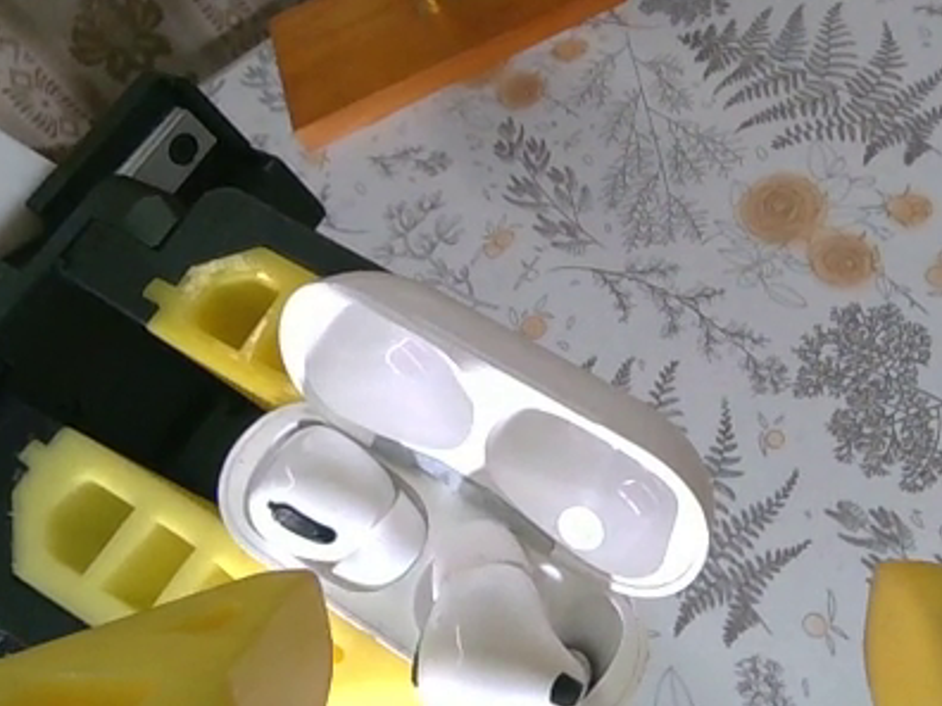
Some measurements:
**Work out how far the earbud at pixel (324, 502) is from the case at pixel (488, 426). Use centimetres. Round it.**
2

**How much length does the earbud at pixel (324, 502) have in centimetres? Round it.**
2

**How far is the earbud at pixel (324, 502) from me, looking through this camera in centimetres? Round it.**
11

